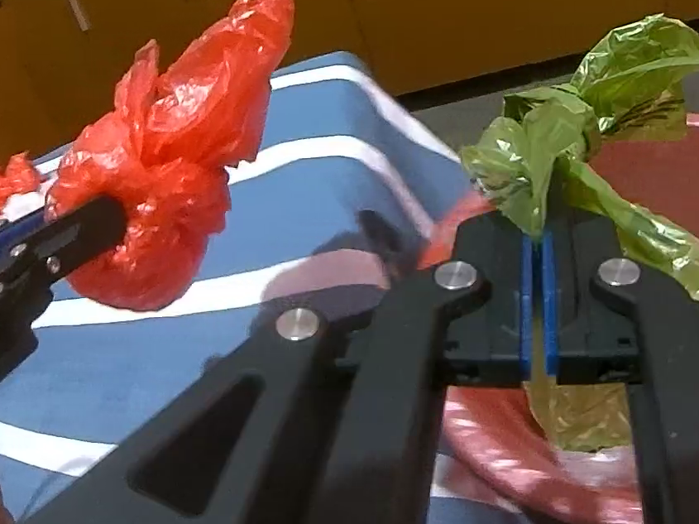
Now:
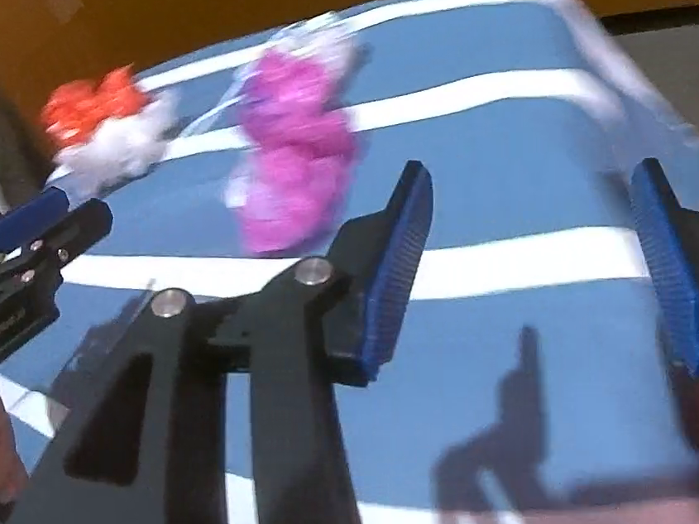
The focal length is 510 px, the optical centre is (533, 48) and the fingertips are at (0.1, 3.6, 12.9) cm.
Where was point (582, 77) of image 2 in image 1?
[364, 139]
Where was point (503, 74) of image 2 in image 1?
[302, 141]
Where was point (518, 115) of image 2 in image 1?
[307, 172]
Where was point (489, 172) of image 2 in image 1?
[281, 216]
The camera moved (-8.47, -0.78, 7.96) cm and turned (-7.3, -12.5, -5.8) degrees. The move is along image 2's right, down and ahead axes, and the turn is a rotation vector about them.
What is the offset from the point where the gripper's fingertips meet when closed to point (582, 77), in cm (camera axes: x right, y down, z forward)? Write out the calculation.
Match in image 1: (364, 139)
Lens distortion: too large to triangulate
Depth ~ 33.3 cm
Right of the camera = (x - centre x) * depth / focal length = (582 - 533) * 33.3 / 510 = 3.2 cm
Down from the camera = (y - centre y) * depth / focal length = (77 - 48) * 33.3 / 510 = 1.9 cm
From the fingertips = (right, down, depth) - fingertips = (3.2, 1.9, 33.3) - (0.1, 3.6, 12.9) = (3.1, -1.7, 20.4) cm
Between the fingers? no
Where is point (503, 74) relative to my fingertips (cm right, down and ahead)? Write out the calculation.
Match in image 1: (302, 141)
Lens distortion: too large to triangulate
Depth ~ 33.5 cm
Right of the camera = (x - centre x) * depth / focal length = (503 - 533) * 33.5 / 510 = -2.0 cm
Down from the camera = (y - centre y) * depth / focal length = (74 - 48) * 33.5 / 510 = 1.7 cm
From the fingertips = (right, down, depth) - fingertips = (-2.0, 1.7, 33.5) - (0.1, 3.6, 12.9) = (-2.1, -1.9, 20.6) cm
Between the fingers? no
